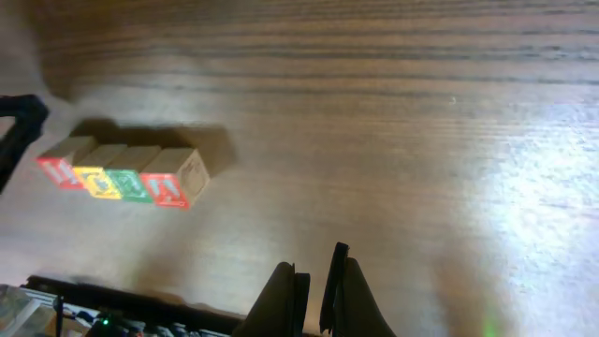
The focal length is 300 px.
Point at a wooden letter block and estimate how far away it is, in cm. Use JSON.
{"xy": [88, 168], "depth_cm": 21.5}
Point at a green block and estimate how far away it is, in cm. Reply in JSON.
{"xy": [127, 183], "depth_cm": 21.3}
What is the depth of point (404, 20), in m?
0.135
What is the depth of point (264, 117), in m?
0.187
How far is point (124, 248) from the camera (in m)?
0.350
